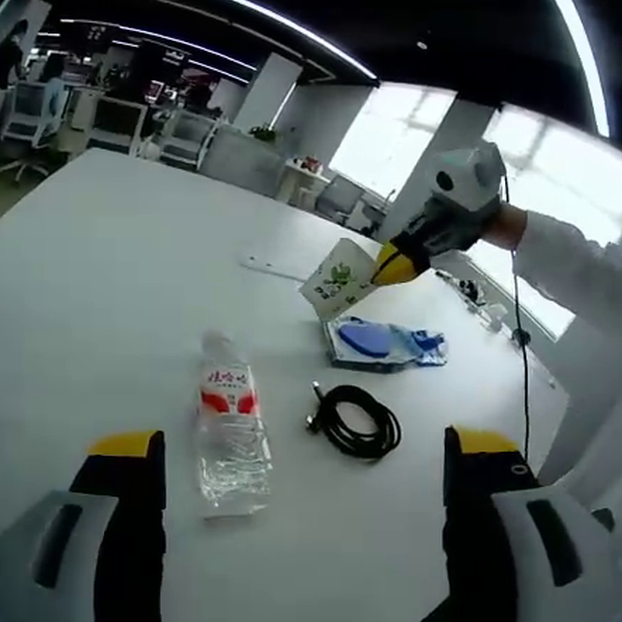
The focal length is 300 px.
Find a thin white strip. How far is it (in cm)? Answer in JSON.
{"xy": [341, 52], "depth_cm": 315.4}
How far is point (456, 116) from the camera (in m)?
2.57
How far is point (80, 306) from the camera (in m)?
0.26
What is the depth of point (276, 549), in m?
0.17
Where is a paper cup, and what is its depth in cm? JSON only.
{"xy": [338, 284], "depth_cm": 32.0}
